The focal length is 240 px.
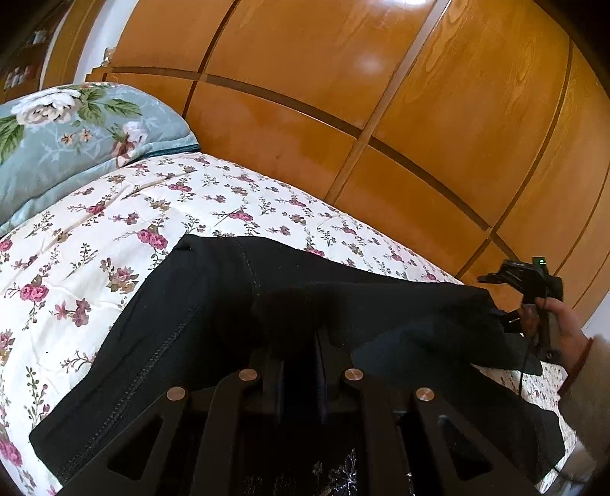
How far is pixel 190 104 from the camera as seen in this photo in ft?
1.281

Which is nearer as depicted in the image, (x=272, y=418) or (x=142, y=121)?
(x=272, y=418)

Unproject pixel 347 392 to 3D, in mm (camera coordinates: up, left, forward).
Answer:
(-45, -17, 73)

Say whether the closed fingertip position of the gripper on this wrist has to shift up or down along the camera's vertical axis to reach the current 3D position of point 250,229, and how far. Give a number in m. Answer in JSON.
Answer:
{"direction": "up", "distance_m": 0.077}

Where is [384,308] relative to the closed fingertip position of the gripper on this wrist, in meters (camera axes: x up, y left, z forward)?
(0.005, -0.060, 0.025)

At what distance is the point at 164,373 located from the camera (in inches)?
4.05

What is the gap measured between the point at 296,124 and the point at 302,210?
7.64 inches

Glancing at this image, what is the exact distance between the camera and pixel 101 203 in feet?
0.588

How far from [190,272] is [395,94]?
1.497 feet

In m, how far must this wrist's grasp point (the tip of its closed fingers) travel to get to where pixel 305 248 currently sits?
0.169

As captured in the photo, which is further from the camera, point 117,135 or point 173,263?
point 117,135

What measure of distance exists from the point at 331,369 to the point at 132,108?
477 millimetres

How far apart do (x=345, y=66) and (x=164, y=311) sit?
1.567 ft

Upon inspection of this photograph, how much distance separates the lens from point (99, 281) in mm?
127

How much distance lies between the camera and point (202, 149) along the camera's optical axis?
0.448m

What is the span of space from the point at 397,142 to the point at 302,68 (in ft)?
0.783

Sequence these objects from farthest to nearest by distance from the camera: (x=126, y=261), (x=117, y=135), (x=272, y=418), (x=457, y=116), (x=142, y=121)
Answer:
(x=457, y=116) → (x=142, y=121) → (x=117, y=135) → (x=126, y=261) → (x=272, y=418)

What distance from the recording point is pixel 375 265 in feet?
1.116

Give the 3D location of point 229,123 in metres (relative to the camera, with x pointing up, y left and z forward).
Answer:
(0.299, 0.148, 0.413)

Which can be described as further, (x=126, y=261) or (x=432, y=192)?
(x=432, y=192)

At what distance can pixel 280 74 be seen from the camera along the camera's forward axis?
0.344 meters

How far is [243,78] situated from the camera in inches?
13.96

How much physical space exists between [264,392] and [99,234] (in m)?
0.204

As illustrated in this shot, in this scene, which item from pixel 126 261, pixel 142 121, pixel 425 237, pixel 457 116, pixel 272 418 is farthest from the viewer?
pixel 425 237

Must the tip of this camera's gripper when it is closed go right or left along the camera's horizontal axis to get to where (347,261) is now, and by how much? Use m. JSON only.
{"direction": "right", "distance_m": 0.065}

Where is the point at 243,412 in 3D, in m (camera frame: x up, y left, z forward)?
(-0.047, 0.018, 0.063)

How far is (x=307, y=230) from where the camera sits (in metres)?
0.326
